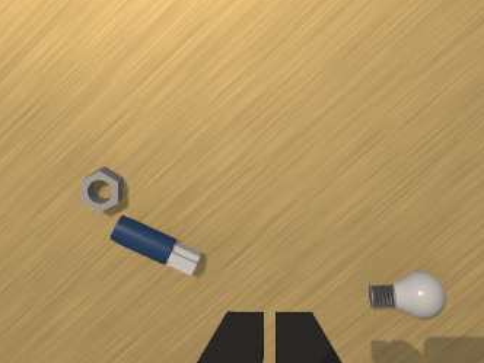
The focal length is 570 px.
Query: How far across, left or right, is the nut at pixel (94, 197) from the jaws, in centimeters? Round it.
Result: 9 to the left
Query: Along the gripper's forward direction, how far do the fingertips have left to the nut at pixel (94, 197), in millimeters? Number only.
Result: 185
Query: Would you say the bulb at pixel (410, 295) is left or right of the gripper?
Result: right
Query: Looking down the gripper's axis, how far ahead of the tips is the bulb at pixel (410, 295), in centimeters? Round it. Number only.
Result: 17
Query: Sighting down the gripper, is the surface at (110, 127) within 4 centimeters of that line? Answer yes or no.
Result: no
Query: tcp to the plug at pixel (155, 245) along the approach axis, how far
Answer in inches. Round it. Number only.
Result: 7
